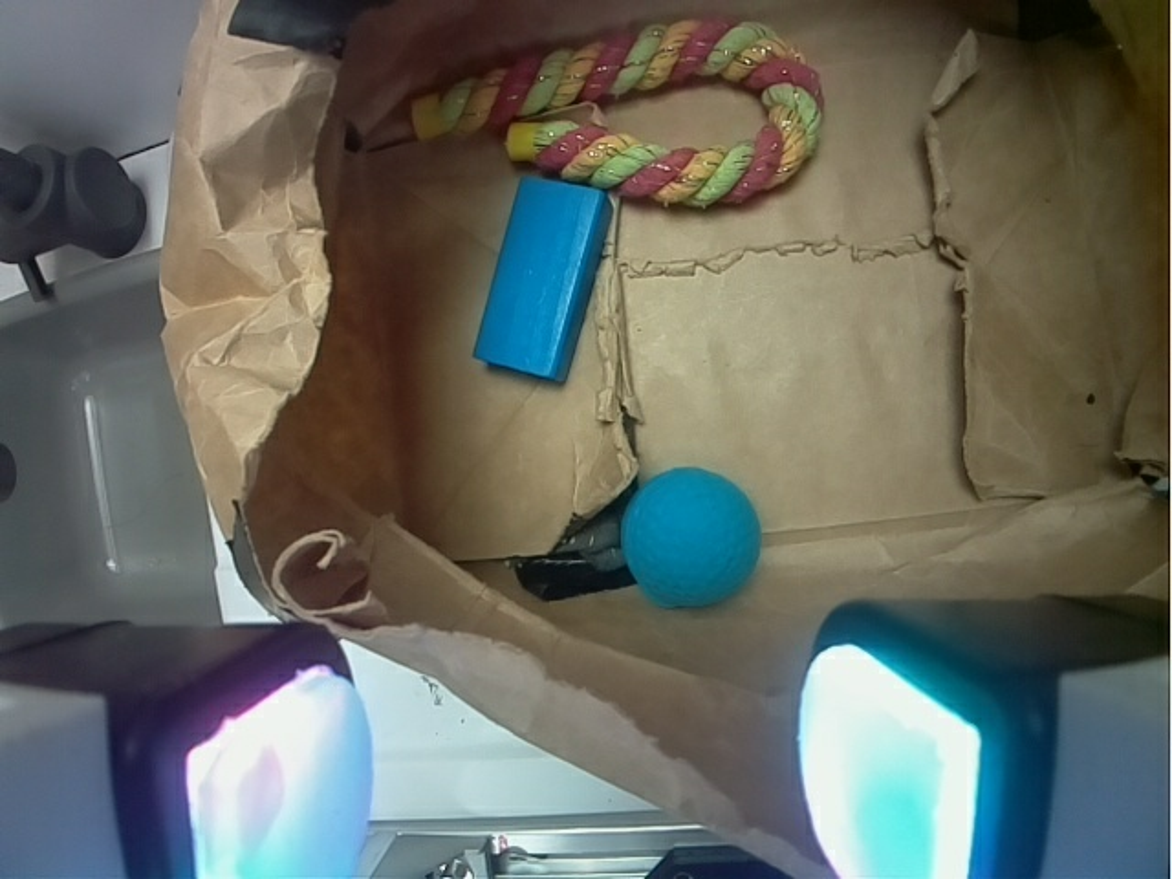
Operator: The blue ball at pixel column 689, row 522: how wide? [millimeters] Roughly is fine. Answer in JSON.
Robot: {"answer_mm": 40}
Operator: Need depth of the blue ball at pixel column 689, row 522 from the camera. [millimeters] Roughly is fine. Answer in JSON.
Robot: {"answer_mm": 171}
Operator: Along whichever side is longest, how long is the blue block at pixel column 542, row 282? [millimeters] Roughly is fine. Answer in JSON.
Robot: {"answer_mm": 61}
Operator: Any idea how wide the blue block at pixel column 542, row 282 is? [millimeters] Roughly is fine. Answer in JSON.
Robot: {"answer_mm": 31}
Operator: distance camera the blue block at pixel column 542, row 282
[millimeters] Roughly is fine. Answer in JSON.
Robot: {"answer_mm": 193}
